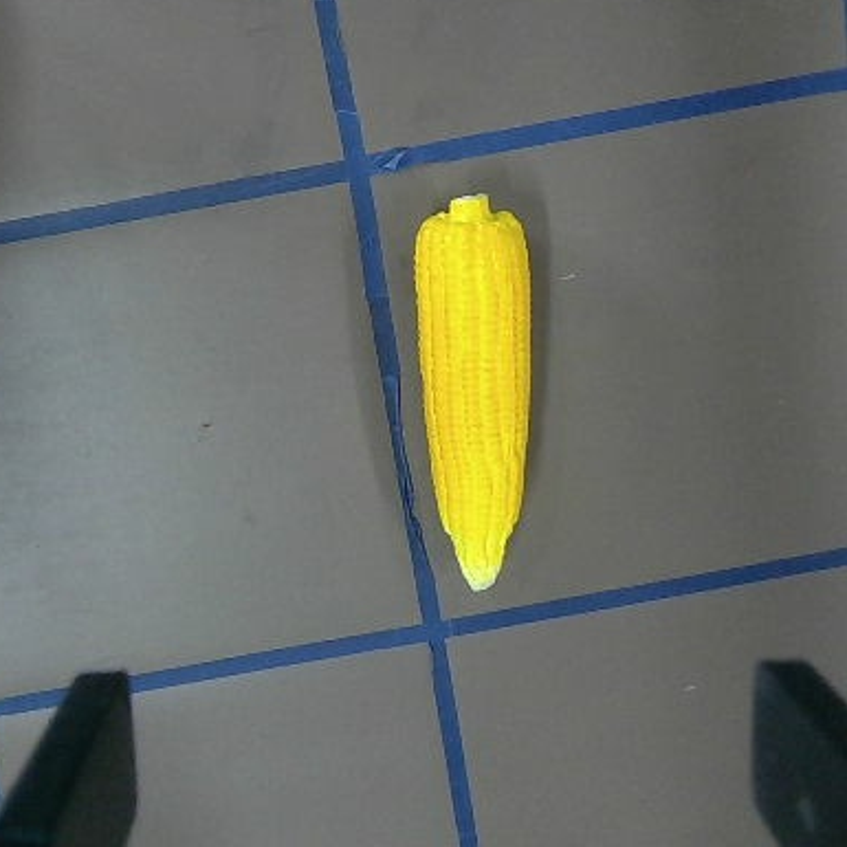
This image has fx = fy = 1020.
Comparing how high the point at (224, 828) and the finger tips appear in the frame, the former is lower.
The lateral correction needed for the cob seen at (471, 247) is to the right.
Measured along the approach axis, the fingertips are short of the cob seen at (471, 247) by 11 in.
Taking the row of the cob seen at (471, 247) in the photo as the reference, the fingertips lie below it.
